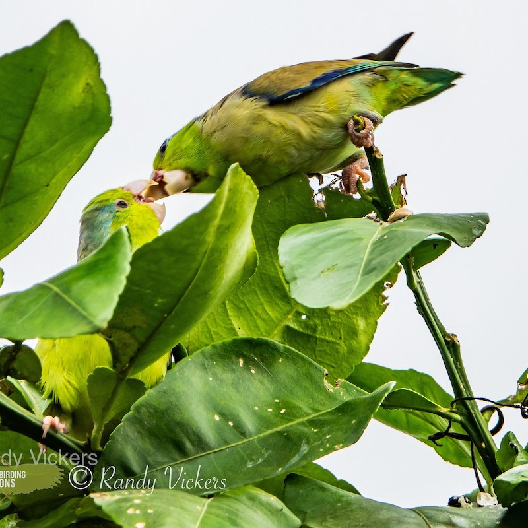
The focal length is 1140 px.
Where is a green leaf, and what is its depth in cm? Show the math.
Position in the image: (237, 416)
Edge pixels: (106, 445), (389, 388)
Size in pixels = √((389 − 106)² + (445 − 388)²) = 289 px
Physical size ≈ 9.6 cm
Distance = focal length × physical size ÷ size in pixels = 1140 × 9.6 ÷ 289 = 37.9 cm
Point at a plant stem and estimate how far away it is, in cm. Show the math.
Position in the image: (437, 329)
Edge pixels: (364, 149), (495, 476)
Size in pixels = √((495 − 364)² + (476 − 149)²) = 352 px
Physical size ≈ 13.2 cm
Distance = focal length × physical size ÷ size in pixels = 1140 × 13.2 ÷ 352 = 42.8 cm
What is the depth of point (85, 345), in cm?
48.4
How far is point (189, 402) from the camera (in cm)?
38.1
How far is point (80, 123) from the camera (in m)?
0.37
